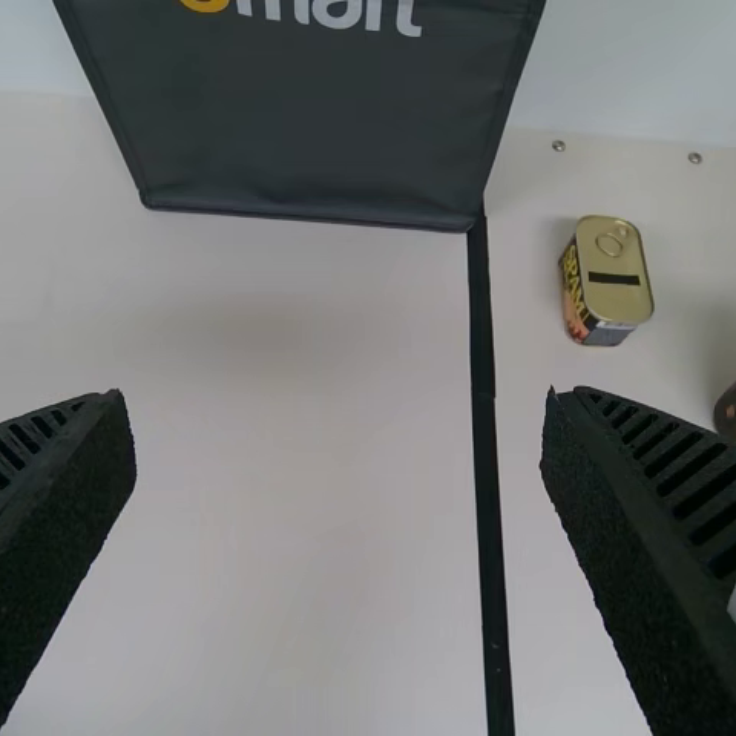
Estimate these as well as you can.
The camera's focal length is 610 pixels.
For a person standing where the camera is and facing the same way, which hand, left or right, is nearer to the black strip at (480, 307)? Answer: Right.
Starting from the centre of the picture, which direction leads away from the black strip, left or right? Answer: Left.
